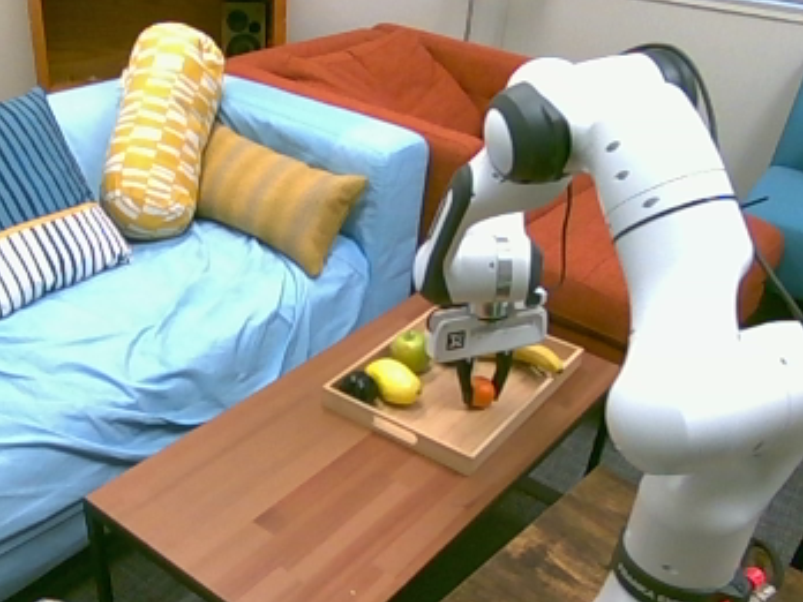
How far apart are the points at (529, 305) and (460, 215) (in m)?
0.313
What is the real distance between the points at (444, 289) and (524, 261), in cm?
11.8
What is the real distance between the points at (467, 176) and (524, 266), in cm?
19.0
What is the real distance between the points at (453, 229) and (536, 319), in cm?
33.5
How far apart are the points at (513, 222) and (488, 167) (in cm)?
20.7
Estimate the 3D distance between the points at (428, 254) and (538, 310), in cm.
26.1
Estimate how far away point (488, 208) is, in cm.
114.7
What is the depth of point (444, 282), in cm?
127.6
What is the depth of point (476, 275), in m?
1.277
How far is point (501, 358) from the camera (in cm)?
148.7
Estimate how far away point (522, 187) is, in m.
1.102
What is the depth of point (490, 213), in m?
1.154
